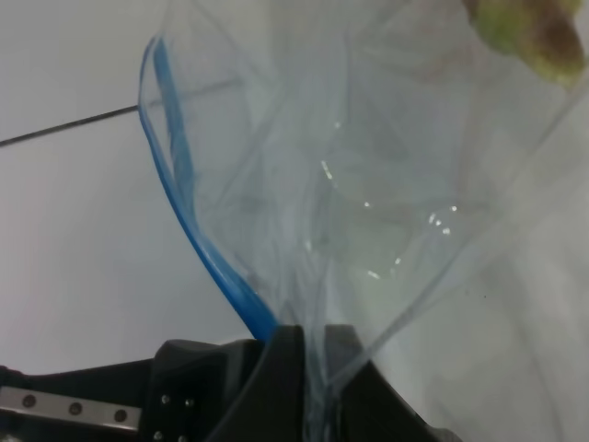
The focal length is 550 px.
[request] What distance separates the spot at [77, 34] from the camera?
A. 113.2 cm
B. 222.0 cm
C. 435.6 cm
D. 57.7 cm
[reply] D.
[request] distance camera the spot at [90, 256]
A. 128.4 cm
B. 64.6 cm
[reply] B.
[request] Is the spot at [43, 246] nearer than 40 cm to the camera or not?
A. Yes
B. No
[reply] B.
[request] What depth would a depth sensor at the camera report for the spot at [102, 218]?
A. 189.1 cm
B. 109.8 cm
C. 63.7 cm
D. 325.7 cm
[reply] C.
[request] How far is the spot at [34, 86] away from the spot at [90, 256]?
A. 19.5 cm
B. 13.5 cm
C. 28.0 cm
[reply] A.
